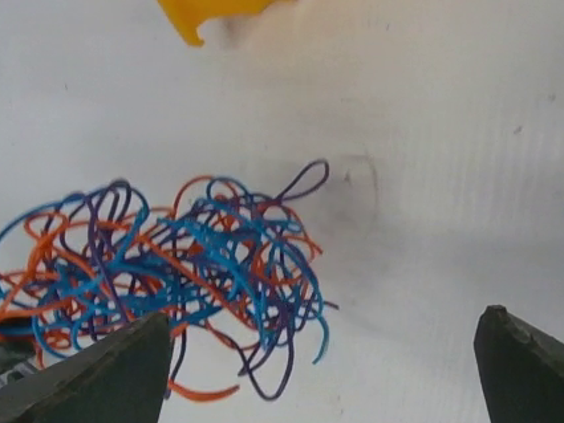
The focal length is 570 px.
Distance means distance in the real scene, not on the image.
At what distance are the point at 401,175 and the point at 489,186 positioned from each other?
4.3 centimetres

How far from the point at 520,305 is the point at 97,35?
0.36m

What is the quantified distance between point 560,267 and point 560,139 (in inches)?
1.85

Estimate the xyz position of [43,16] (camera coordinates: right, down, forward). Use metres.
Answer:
(-0.198, -0.161, 0.498)

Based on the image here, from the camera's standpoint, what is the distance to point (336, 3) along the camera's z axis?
10.84 inches

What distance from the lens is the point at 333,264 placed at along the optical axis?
286 millimetres

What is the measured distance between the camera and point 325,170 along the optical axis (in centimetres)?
28.6

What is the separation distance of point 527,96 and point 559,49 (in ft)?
0.06

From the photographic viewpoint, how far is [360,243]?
273 millimetres

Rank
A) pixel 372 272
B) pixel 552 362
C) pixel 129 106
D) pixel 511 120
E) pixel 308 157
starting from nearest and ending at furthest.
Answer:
pixel 552 362 → pixel 511 120 → pixel 372 272 → pixel 308 157 → pixel 129 106

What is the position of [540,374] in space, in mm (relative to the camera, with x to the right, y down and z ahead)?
(47, 30, 99)

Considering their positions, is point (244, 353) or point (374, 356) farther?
point (244, 353)

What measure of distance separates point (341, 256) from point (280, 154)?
0.218ft

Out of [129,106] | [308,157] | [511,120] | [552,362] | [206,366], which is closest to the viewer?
[552,362]

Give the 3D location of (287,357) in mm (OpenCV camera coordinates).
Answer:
(2, 80, 312)

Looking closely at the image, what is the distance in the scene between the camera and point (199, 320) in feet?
0.67

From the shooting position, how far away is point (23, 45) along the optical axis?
1.748ft

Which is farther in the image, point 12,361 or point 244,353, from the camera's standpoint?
point 244,353

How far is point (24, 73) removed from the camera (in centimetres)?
53.5

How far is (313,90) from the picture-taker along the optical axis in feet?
0.95

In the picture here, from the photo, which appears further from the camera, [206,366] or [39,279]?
[206,366]

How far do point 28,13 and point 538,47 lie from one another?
0.45m

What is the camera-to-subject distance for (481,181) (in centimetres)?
22.6
